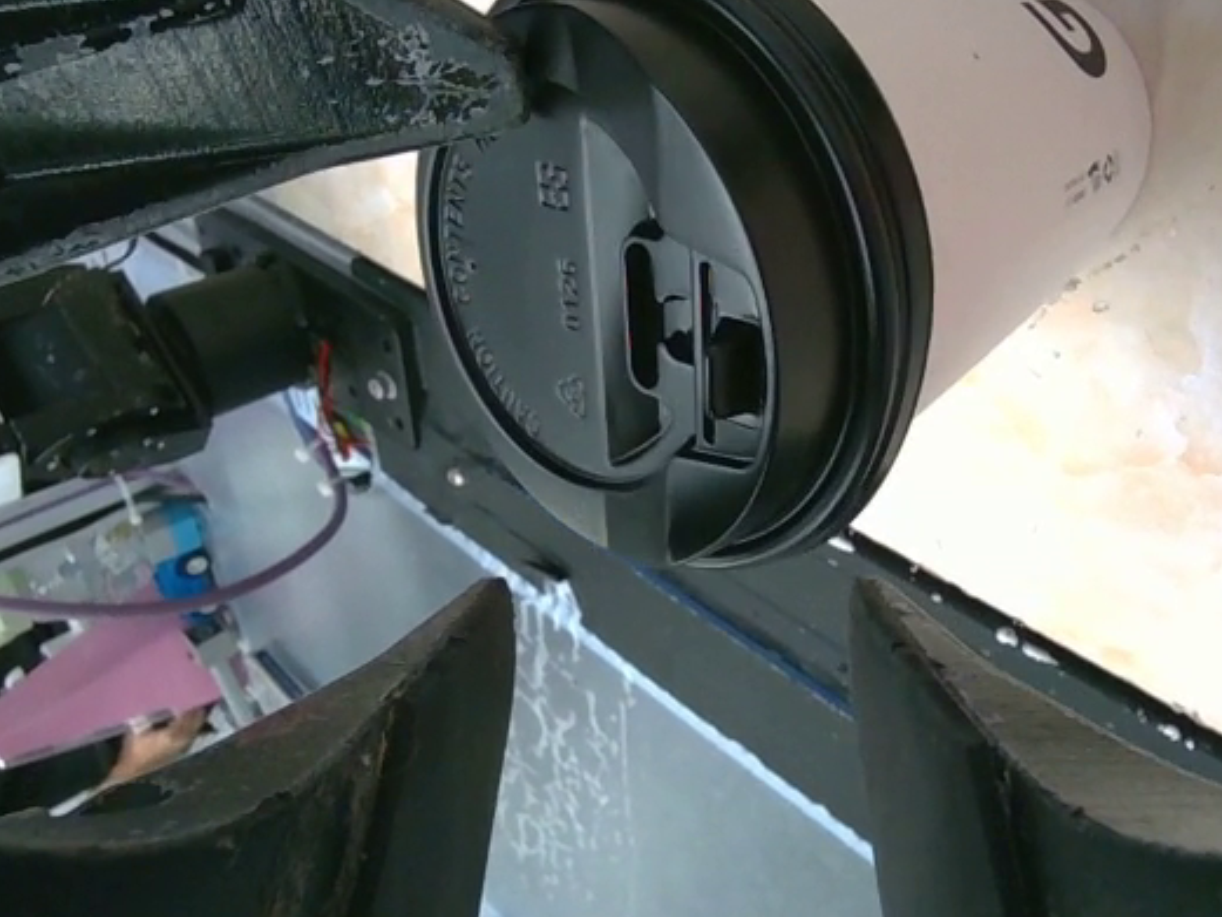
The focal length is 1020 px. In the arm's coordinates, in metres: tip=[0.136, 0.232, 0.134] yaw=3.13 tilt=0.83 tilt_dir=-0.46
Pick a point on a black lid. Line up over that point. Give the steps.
Black lid: pixel (676, 238)
Where the gripper would land: (1077, 339)
Gap right in the picture: about 0.001 m
Gap up in the picture: about 0.055 m
Picture right, in the arm's axes = (cos(yaw), sin(yaw)) = (cos(3.13), sin(3.13)) = (-1.000, 0.012)
Picture up, in the arm's axes = (-sin(yaw), cos(yaw)) = (-0.012, -1.000)
Move = gap right * picture right + gap up * picture up = 0.001 * (-1.000, 0.012) + 0.055 * (-0.012, -1.000) = (-0.002, -0.055) m
Goal = tip + move = (0.136, 0.232) + (-0.002, -0.055) = (0.134, 0.177) m
Length of the move = sqrt((-0.002)^2 + (-0.055)^2) = 0.055 m
Lined up before the move (within 0.02 m)? 0.055 >= 0.02, so no
